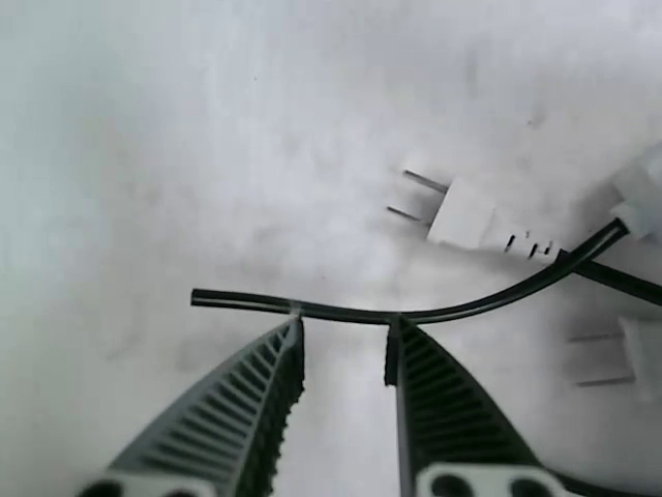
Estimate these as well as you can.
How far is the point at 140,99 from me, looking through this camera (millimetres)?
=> 154 millimetres
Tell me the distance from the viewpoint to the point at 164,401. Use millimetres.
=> 152 millimetres
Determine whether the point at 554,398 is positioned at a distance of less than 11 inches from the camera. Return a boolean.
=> True
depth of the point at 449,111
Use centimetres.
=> 14.0 centimetres
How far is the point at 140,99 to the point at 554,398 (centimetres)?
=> 15.6 centimetres
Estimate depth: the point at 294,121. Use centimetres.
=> 14.6 centimetres
